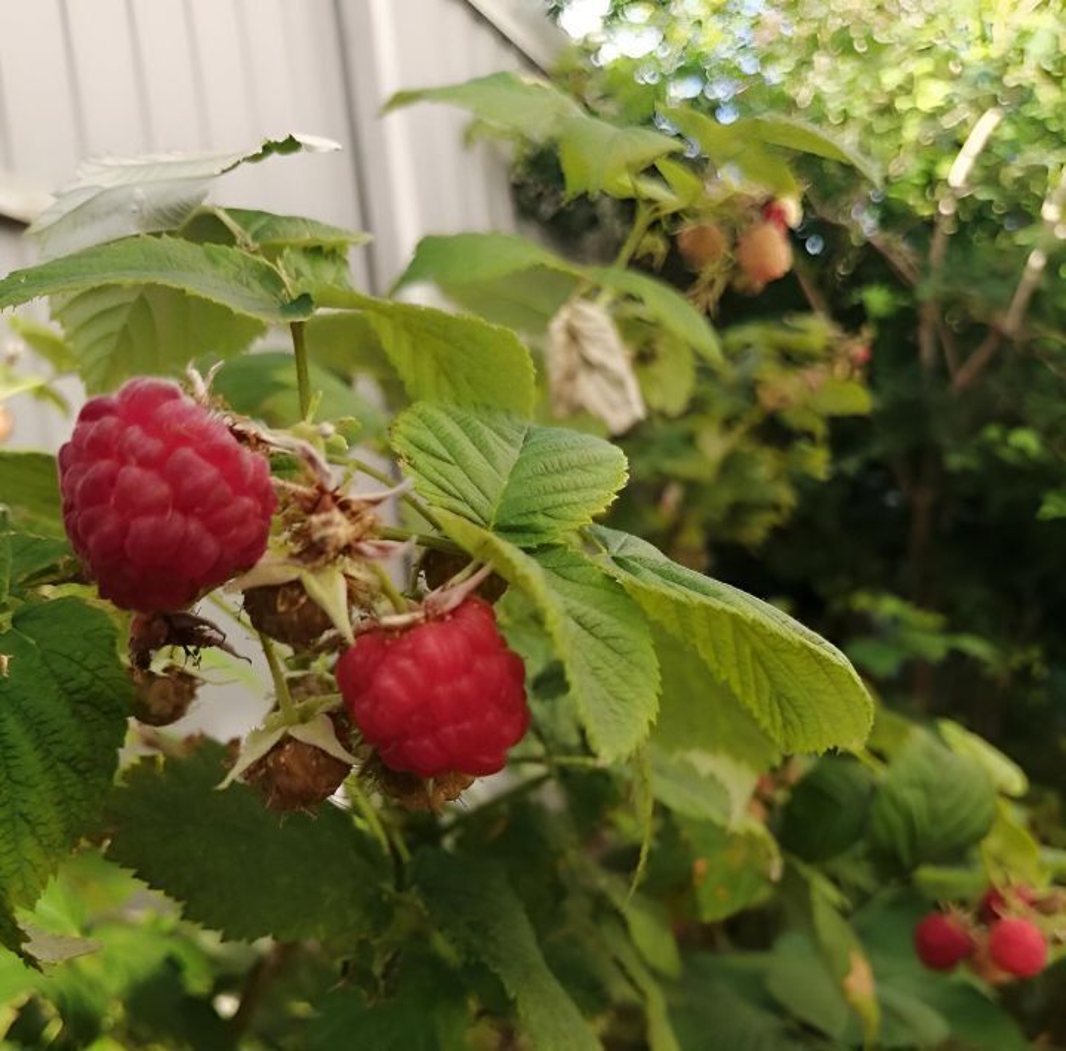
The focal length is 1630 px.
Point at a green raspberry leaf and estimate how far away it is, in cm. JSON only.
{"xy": [748, 649], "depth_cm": 16.9}
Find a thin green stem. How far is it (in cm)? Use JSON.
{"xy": [301, 367], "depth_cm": 18.0}
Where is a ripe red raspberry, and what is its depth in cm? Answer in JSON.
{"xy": [160, 498], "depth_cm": 14.8}
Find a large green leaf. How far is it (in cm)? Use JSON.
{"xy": [142, 194], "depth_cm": 18.2}
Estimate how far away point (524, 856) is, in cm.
25.6
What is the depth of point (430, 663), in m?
0.152
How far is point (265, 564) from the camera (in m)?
0.155
